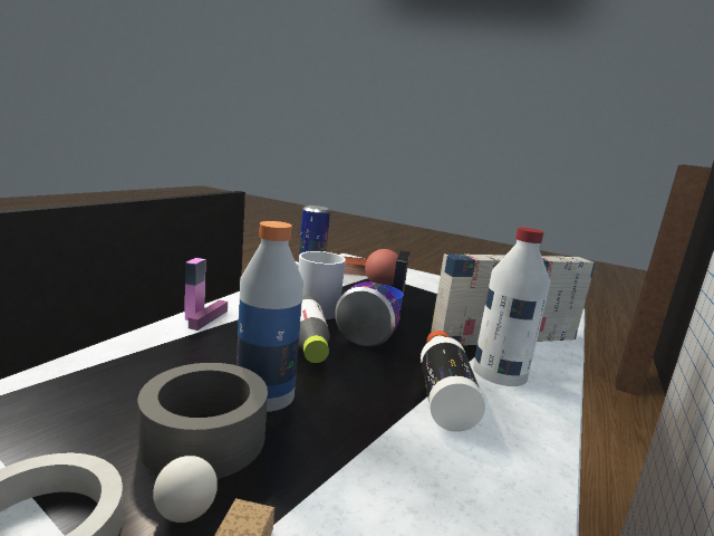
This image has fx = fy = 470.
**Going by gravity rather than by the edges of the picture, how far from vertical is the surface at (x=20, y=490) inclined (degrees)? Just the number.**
0

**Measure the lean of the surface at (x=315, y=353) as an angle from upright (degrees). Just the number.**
0

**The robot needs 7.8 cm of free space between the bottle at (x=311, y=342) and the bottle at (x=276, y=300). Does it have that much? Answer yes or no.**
no

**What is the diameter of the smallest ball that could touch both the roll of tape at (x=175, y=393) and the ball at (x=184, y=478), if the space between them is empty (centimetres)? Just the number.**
0.9

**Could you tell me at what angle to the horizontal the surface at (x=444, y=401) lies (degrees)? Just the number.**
90

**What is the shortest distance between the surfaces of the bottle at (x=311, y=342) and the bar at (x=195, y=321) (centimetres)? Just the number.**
9.9

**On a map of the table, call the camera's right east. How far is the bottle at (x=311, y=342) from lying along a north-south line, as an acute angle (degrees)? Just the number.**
13

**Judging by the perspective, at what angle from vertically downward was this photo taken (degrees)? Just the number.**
74

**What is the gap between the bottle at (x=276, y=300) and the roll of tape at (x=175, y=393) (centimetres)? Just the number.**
0.6

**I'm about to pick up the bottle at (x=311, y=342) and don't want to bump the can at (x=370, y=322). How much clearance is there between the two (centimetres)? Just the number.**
1.4

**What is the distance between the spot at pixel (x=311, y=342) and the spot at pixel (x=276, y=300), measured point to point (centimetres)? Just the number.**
13.3

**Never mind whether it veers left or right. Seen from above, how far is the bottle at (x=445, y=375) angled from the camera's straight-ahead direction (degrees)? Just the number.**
1

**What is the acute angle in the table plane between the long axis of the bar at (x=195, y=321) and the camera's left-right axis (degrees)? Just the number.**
75

